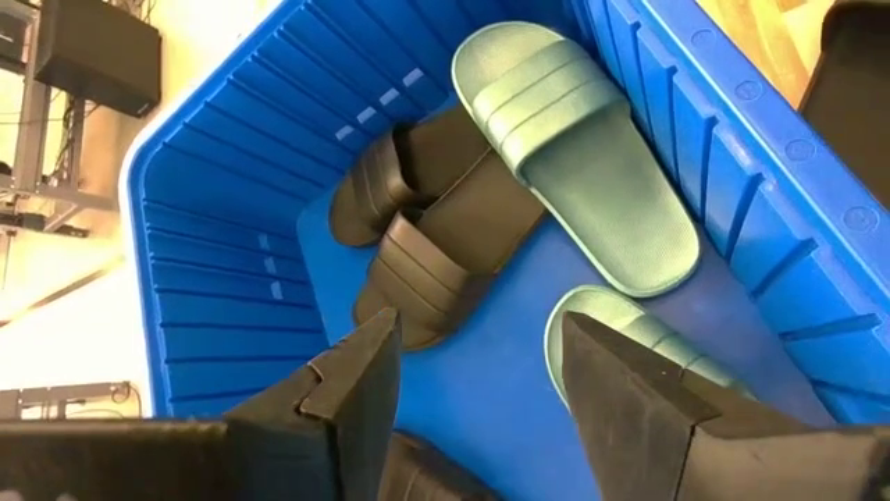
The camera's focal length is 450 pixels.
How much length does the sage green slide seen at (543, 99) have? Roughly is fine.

around 26 cm

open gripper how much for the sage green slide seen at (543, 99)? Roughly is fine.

around 9 cm

